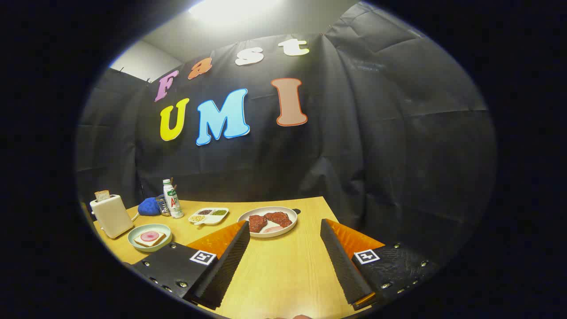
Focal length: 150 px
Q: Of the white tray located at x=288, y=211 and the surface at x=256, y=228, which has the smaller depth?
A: surface at x=256, y=228
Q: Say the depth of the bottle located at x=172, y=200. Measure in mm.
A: 464
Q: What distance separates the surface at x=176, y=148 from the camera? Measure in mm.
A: 728
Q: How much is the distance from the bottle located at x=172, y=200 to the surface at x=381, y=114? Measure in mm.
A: 1055
